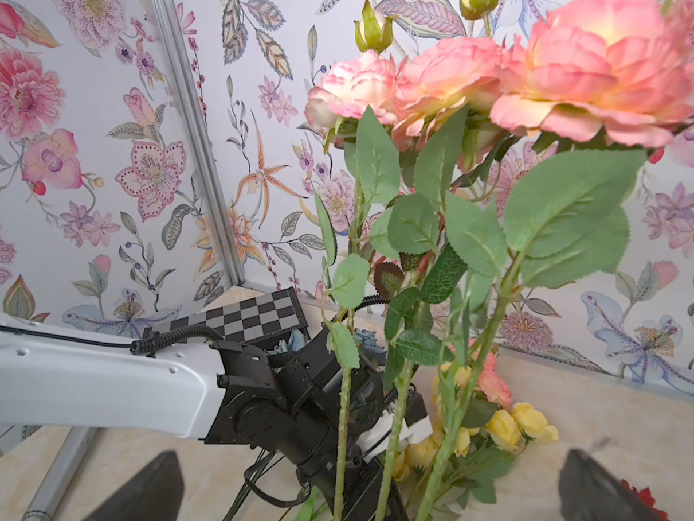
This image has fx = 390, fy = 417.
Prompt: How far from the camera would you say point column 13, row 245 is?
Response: 67.9 cm.

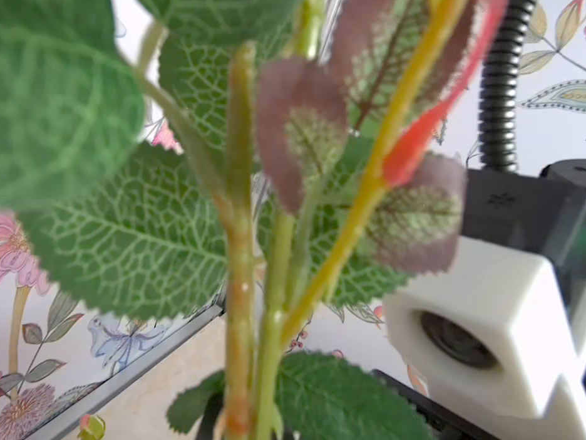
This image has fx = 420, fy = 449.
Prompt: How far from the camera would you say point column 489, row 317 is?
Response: 8.9 cm.

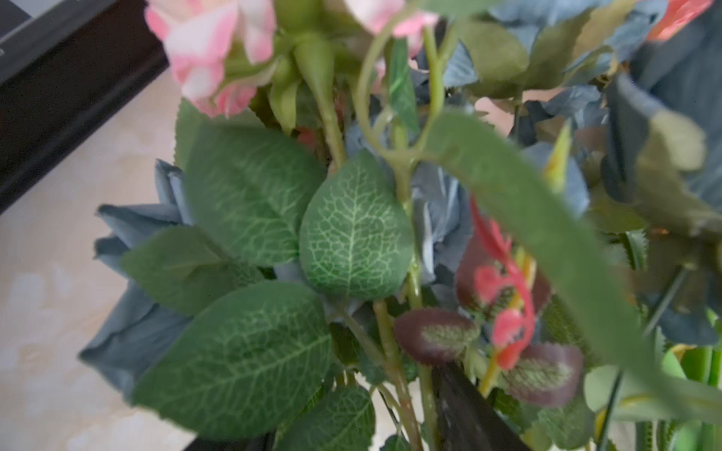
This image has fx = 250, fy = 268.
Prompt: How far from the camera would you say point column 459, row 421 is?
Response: 6.3 cm.

